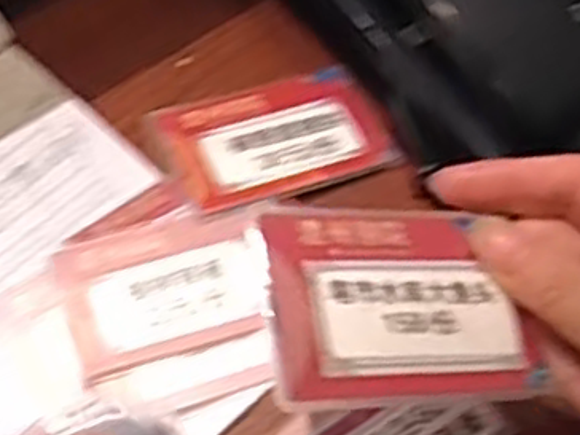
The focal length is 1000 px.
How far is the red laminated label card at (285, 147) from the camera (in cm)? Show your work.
Edges: (166, 165), (379, 115)
Actual size ≈ 8.9 cm
Size in pixels = √((379 - 166)² + (165 - 115)²) = 219 px
Distance from the camera = focal length · actual size / size in pixels = 1000 · 8.9 / 219 = 40.6 cm
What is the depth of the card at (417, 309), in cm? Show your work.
Edges: (269, 325), (534, 325)
Actual size ≈ 7.4 cm
Size in pixels = 534 - 269 = 265 px
Distance from the camera = focal length · actual size / size in pixels = 1000 · 7.4 / 265 = 27.9 cm
